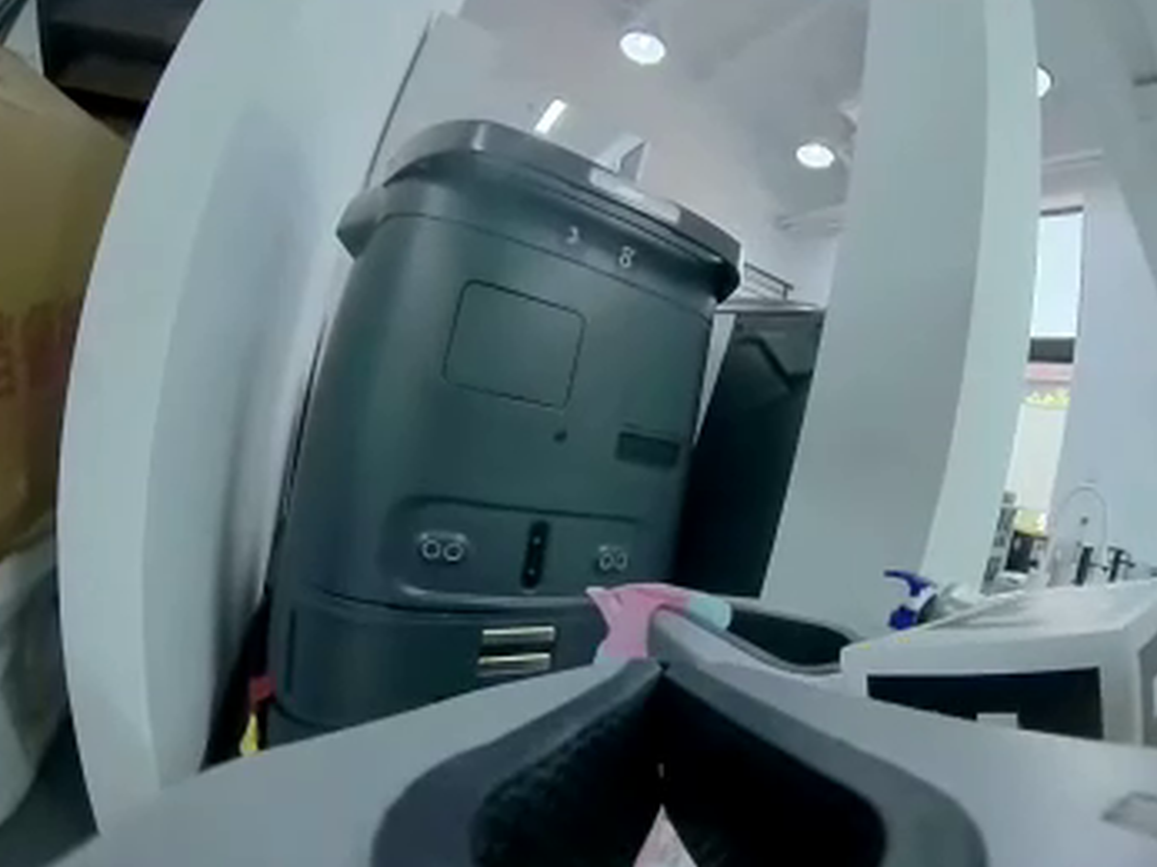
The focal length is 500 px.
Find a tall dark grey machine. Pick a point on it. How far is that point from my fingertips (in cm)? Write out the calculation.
Where the fingertips would meet: pixel (683, 655), depth ≈ 11.0 cm
Tall dark grey machine: pixel (508, 448), depth ≈ 58.7 cm
Ahead = object depth - fingertip depth = 58.7 - 11.0 = 47.7 cm
Right of the fingertips ≈ -17.5 cm
Down from the fingertips ≈ -2.4 cm
Distance = √(ahead² + right² + down²) = √(47.7² + (-17.5)² + (-2.4)²) = 50.9 cm
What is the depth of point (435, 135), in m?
0.50
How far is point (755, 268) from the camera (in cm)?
694.4
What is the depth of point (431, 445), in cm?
54.3
